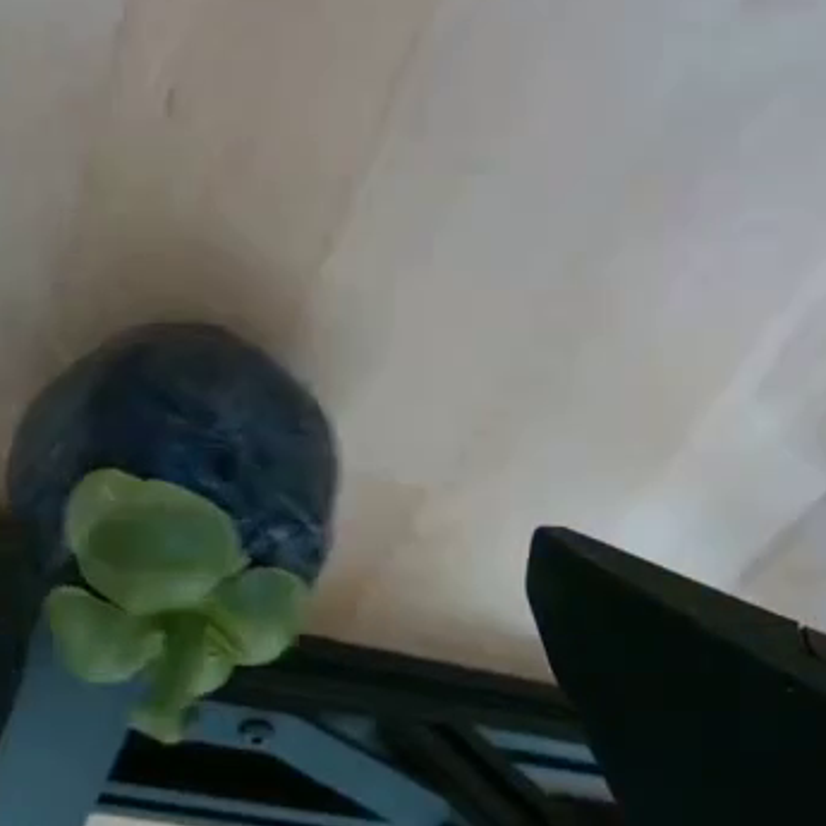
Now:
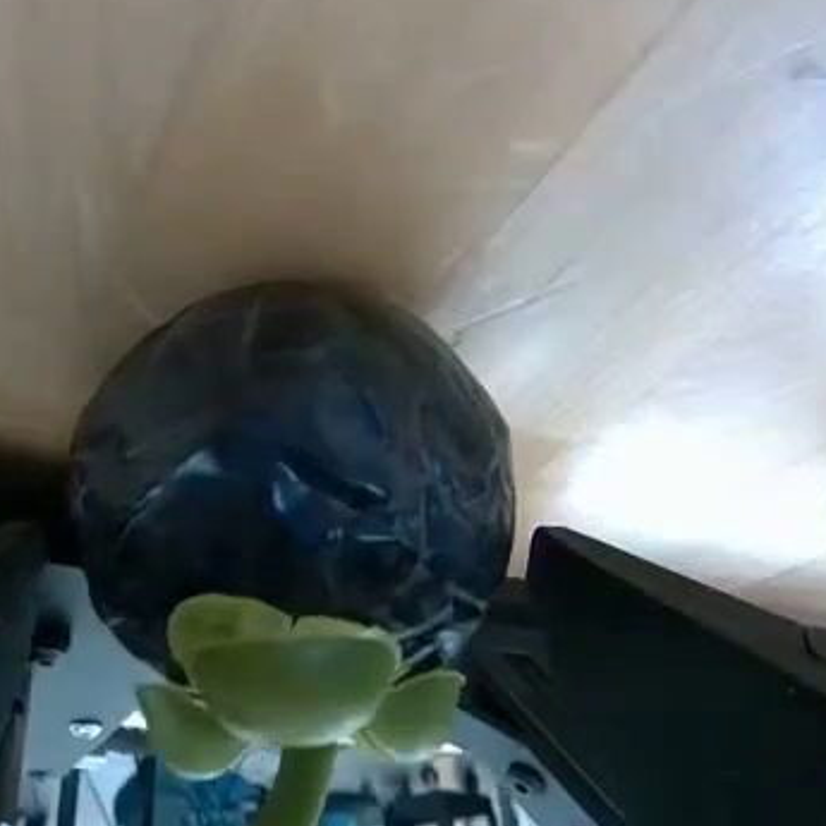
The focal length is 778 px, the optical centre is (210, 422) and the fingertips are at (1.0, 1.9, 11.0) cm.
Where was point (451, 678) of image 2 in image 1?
[286, 576]
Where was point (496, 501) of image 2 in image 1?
[312, 455]
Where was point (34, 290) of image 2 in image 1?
out of view
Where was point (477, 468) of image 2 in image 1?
[294, 427]
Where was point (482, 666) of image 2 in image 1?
[403, 731]
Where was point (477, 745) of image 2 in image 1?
[411, 811]
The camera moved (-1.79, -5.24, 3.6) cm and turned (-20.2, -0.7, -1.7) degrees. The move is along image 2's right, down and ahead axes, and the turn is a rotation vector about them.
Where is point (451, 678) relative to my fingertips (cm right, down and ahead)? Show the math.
Same point in image 1: (286, 576)
Lens distortion: small
Corrected for the turn = (286, 576) rotated by (20.2, 0.7, 1.7) degrees = (295, 301)
Parallax in y = 301 - 678 = -377 px
Pixels from centre = 301 - 422 = -121 px
Depth = (focal length * move down - pixels from centre * move ahead) / parallax = (778 * (-5.24) - (-121) * 3.6) / (-377) = (-4076.72 - (-435.6)) / (-377) = -3641.12 / (-377) = 9.7 cm
Right of the camera = (x - centre x) * depth / focal length = (451 - 210) * 9.7 / 778 = 3.0 cm
Down from the camera = (y - centre y) * depth / focal length = (678 - 422) * 9.7 / 778 = 3.2 cm
From the fingertips = (right, down, depth) - fingertips = (3.0, 3.2, 9.7) - (1.0, 1.9, 11.0) = (2.0, 1.3, -1.3) cm
Would closing now pinch that exact spot? maybe
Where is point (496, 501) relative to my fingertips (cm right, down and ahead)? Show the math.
Same point in image 1: (312, 455)
Lens distortion: small
Corrected for the turn = (312, 455) rotated by (20.2, 0.7, 1.7) degrees = (330, 176)
Parallax in y = 176 - 501 = -325 px
Pixels from centre = 176 - 422 = -246 px
Depth = (focal length * move down - pixels from centre * move ahead) / parallax = (778 * (-5.24) - (-246) * 3.6) / (-325) = (-4076.72 - (-885.6)) / (-325) = -3191.12 / (-325) = 9.8 cm
Right of the camera = (x - centre x) * depth / focal length = (496 - 210) * 9.8 / 778 = 3.6 cm
Down from the camera = (y - centre y) * depth / focal length = (501 - 422) * 9.8 / 778 = 1.0 cm
From the fingertips = (right, down, depth) - fingertips = (3.6, 1.0, 9.8) - (1.0, 1.9, 11.0) = (2.6, -0.9, -1.2) cm
Would closing now pinch that exact spot? maybe
